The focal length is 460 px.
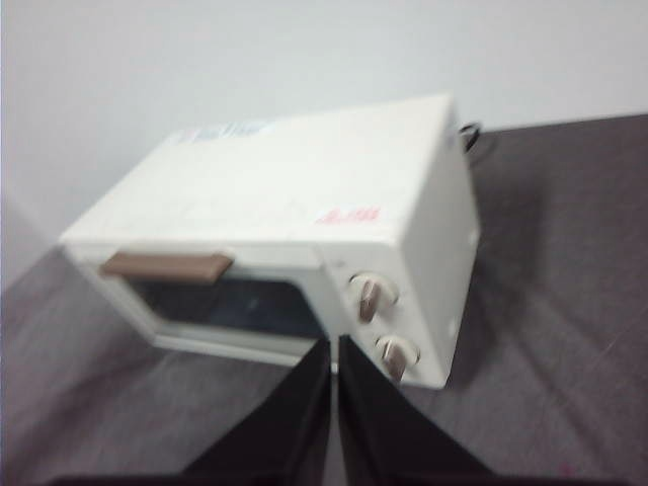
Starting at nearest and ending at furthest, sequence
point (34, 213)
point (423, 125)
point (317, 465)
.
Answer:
point (317, 465) < point (423, 125) < point (34, 213)

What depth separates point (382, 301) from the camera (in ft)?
1.087

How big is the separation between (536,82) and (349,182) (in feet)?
1.506

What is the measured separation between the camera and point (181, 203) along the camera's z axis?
427mm

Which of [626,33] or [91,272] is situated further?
[626,33]

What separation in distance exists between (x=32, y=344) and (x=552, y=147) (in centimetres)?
81.7

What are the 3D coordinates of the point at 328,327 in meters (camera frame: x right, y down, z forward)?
(-0.003, 0.075, 0.397)

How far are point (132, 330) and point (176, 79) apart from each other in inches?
19.36

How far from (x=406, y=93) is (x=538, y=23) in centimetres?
20.9

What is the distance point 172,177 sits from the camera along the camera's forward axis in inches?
18.83

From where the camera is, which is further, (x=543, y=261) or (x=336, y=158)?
(x=543, y=261)

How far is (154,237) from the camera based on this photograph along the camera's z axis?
39.4 centimetres

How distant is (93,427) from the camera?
1.727 feet

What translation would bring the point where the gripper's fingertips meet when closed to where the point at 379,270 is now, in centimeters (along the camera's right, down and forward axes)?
(3.1, -0.9, 19.1)

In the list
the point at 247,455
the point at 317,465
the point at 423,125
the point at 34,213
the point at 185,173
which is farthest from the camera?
the point at 34,213

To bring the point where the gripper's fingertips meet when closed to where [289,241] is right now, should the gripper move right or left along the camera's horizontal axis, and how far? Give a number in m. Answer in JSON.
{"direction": "left", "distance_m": 0.032}

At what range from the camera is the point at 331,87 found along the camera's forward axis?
0.782 metres

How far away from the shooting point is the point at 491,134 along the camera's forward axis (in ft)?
2.397

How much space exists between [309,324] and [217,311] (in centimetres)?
14.3

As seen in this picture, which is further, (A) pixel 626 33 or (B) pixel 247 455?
(A) pixel 626 33

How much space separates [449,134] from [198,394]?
1.258 ft

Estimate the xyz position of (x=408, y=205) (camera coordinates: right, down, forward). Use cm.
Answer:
(5.3, -2.5, 31.6)

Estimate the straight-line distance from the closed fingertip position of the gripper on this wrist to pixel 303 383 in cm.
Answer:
3.0

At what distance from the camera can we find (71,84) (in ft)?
3.161

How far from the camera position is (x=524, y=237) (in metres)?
0.537

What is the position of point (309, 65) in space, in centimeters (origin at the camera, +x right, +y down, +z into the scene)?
(-3.8, -29.6, 76.8)

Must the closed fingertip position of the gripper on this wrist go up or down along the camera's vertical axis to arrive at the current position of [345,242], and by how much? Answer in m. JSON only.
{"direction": "up", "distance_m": 0.029}
